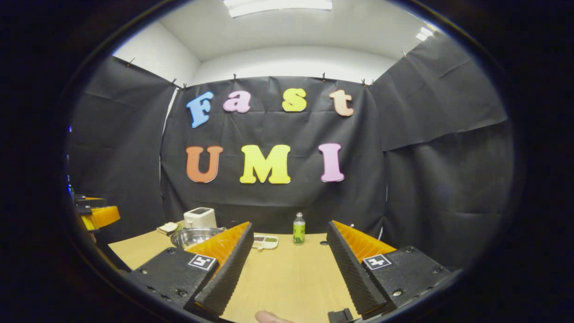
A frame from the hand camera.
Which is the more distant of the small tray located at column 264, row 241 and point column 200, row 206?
Point column 200, row 206

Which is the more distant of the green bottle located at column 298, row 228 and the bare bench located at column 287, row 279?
The green bottle

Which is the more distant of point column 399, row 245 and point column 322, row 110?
Point column 322, row 110

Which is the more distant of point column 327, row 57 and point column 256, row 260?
Point column 327, row 57

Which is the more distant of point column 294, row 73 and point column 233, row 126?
Point column 294, row 73

